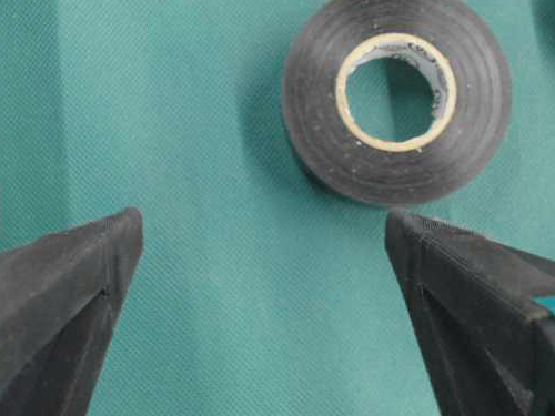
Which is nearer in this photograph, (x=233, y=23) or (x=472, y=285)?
(x=472, y=285)

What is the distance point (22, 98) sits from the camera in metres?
0.23

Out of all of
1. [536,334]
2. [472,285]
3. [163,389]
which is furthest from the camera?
[163,389]

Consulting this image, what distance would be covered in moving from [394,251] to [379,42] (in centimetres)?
8.2

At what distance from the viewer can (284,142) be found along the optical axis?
0.23 metres

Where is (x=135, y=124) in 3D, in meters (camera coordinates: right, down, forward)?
(-0.046, -0.027, 0.230)

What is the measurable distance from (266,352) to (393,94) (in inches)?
3.66

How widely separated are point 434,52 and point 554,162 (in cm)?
5.5

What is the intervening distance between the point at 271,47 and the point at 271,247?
0.217ft

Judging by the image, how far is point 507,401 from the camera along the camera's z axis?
12.5cm

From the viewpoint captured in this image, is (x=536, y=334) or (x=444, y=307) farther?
(x=444, y=307)

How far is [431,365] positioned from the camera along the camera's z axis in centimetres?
14.0

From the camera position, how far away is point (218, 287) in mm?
227

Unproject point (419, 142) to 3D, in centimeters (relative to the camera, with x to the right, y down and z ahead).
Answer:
(4.2, -2.0, 21.4)

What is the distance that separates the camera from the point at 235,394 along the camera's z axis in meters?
0.23

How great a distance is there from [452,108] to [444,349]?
100mm

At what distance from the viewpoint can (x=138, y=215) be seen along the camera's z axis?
0.16 meters

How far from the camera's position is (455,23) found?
8.50 inches

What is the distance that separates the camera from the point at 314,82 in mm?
215

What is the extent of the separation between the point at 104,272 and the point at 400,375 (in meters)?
0.12

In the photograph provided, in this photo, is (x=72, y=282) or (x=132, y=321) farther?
(x=132, y=321)

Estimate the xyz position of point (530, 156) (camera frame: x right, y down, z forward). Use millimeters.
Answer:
(81, -17, 232)

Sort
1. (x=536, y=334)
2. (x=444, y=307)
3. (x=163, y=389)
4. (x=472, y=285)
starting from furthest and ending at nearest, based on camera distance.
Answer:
(x=163, y=389) > (x=444, y=307) > (x=472, y=285) > (x=536, y=334)
